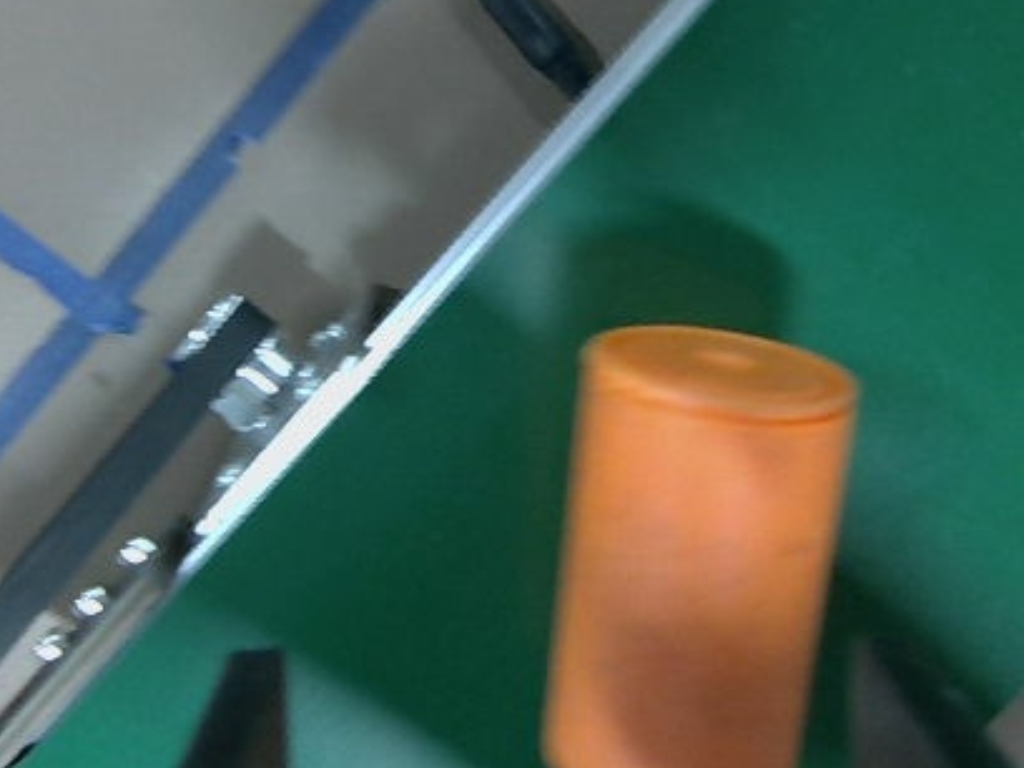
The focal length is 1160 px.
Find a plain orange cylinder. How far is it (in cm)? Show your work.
Location: (714, 432)
Edges: (560, 570), (824, 599)
Span in the image = √((824 - 560)² + (599 - 570)²) = 266 px
True span ≈ 4.6 cm
Distance = focal length · true span / span in the image = 1160 · 4.6 / 266 = 20.1 cm
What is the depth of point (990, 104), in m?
0.214
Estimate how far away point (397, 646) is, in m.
0.231
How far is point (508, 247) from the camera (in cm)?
21.5
